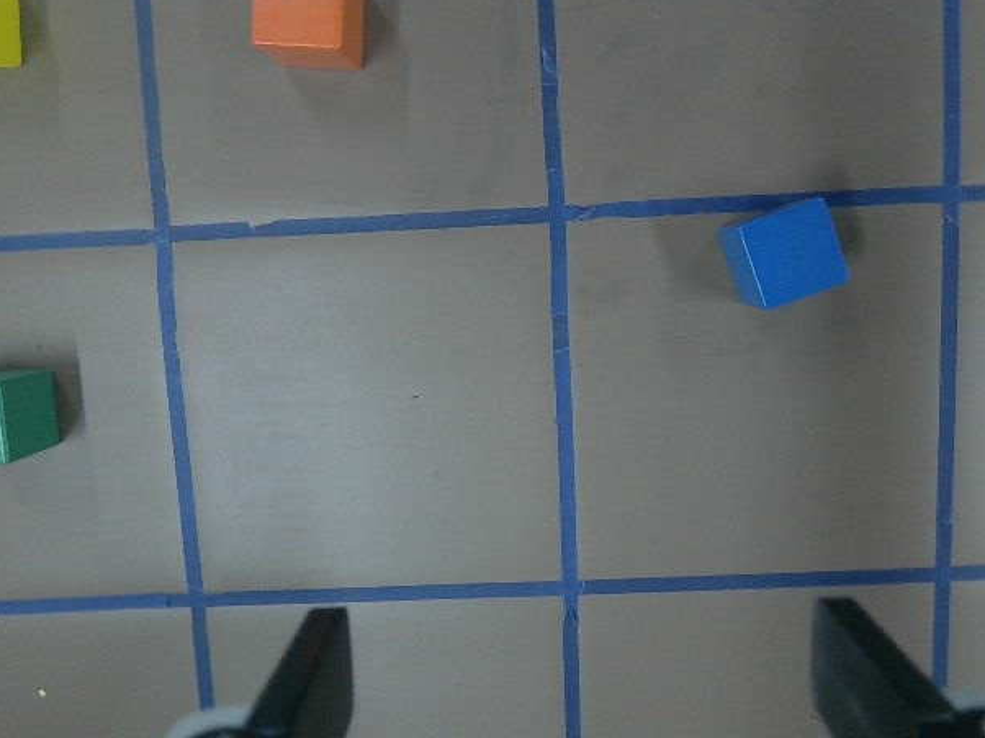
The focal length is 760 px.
From the fingertips, the distance to the green block at 23,393 comes to seventeen inches.
